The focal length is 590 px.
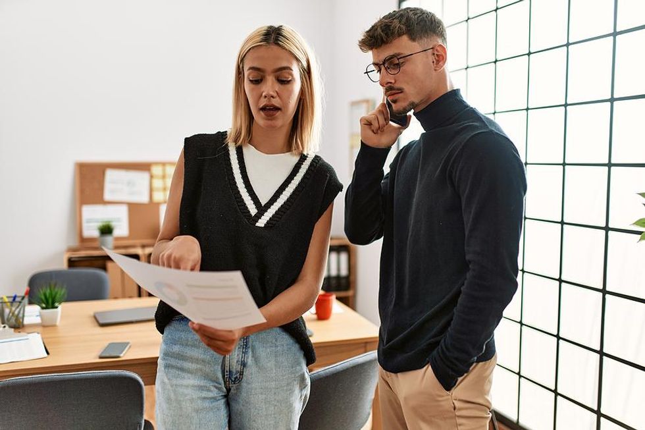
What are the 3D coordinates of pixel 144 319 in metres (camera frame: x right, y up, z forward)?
(-0.76, -0.44, 2.50)

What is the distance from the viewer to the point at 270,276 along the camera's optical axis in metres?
1.39

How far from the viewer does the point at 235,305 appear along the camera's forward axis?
1027 millimetres

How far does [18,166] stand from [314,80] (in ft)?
11.6

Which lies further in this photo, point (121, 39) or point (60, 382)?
point (121, 39)

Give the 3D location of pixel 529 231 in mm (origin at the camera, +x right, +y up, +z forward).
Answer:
(983, -78, 2785)

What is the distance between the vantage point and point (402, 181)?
154 cm

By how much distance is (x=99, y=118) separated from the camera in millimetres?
4441

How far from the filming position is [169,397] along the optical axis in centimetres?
132

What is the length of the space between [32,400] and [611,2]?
2436 mm

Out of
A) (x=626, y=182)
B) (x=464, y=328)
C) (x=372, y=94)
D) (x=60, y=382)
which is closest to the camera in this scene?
(x=464, y=328)

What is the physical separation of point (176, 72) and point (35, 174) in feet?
4.26

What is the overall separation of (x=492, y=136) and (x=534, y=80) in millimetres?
1601

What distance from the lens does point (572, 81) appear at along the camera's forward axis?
8.18ft

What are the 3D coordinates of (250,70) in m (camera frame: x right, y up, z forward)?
(-0.18, 0.36, 1.45)

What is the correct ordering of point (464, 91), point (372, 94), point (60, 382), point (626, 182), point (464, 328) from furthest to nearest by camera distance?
point (372, 94) > point (464, 91) > point (626, 182) > point (60, 382) > point (464, 328)

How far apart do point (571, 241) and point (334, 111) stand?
2792 mm

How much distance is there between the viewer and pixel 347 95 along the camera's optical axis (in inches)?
185

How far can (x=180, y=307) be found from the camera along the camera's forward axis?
43.8 inches

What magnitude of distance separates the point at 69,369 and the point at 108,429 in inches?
13.1

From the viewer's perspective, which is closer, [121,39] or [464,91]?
[464,91]

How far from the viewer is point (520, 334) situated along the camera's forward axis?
2.88 m
